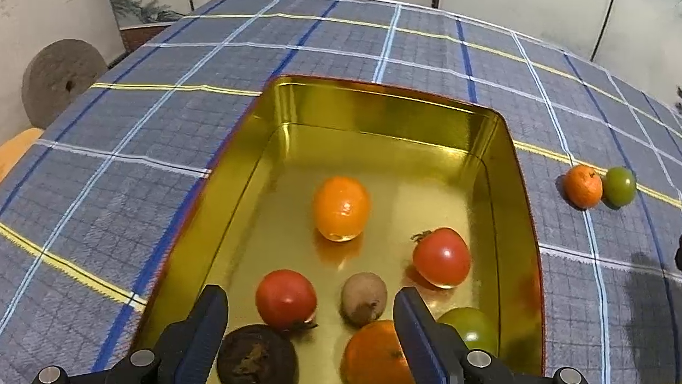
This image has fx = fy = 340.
Input: Would a ruler show the orange at (342, 202) as wider than 0.05 m? Write 1 for yes and 0 for no.
Output: 0
Input: From the orange at (342, 202), how far is the red tomato at (442, 259)?
Output: 0.064 m
